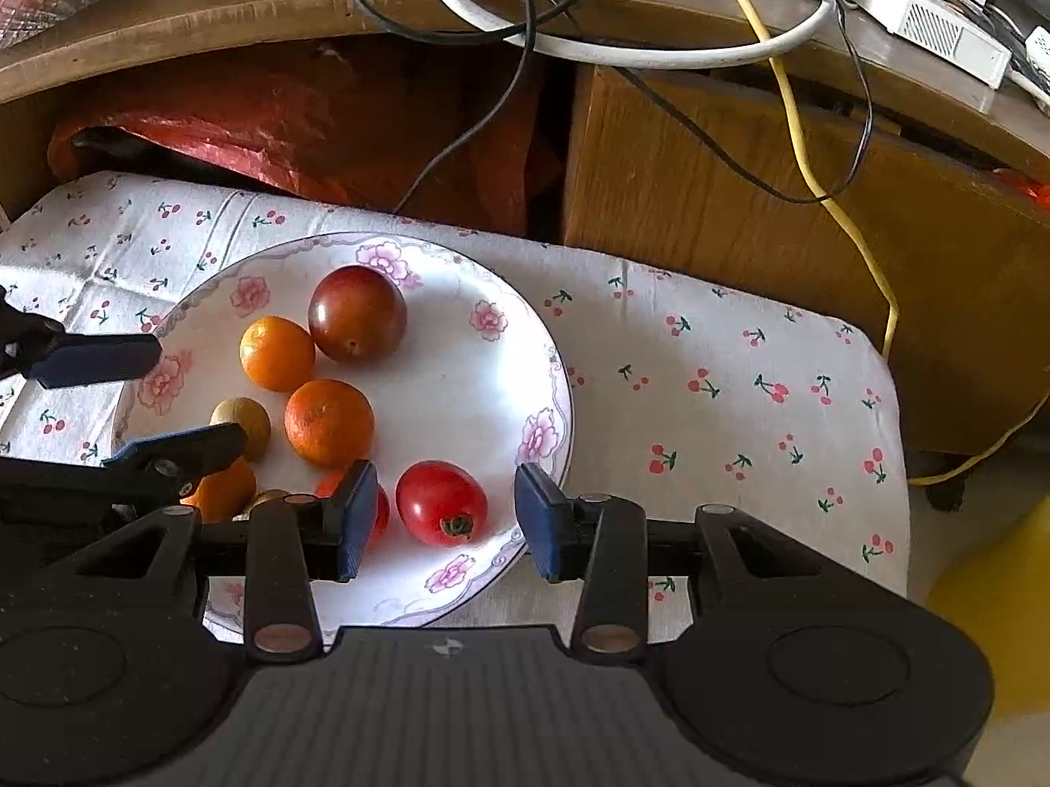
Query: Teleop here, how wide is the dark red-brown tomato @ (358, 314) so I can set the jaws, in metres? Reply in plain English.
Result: For the dark red-brown tomato @ (358, 314), the width is 0.042 m.
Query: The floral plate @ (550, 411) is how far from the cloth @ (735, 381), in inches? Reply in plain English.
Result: The direct distance between the cloth @ (735, 381) and the floral plate @ (550, 411) works out to 3.9 in.
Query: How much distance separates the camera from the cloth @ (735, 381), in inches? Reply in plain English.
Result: From the lens, the cloth @ (735, 381) is about 9.2 in away.
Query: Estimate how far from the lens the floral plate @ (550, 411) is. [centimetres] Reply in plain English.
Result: Seen from the camera, the floral plate @ (550, 411) lies at a depth of 20.4 cm.
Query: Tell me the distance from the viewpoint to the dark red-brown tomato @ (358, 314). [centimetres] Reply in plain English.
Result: The distance from the camera to the dark red-brown tomato @ (358, 314) is 22.3 cm.
